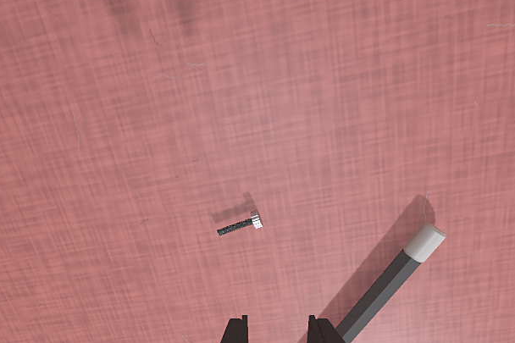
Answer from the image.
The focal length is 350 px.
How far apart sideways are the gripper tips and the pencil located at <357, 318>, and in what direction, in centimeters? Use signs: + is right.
4.2
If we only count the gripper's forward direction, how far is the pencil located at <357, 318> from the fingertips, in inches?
2.1
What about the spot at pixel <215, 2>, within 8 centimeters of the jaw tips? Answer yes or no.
No.
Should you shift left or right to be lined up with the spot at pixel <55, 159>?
left
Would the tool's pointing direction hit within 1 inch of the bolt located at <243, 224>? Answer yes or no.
Yes.
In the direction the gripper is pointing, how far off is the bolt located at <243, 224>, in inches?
2.3
